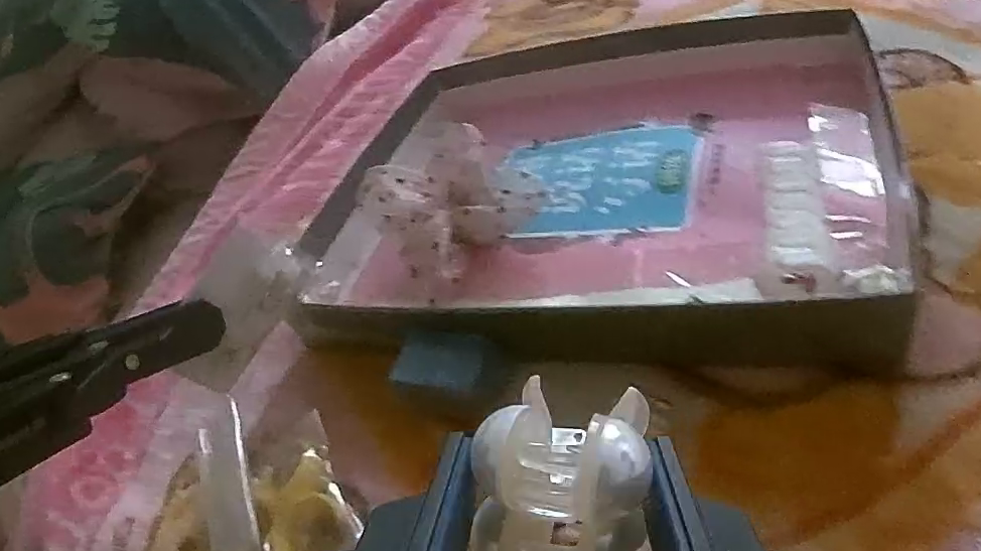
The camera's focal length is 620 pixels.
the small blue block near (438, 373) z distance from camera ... 24 cm
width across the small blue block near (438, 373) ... 3 cm
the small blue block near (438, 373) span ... 5 cm
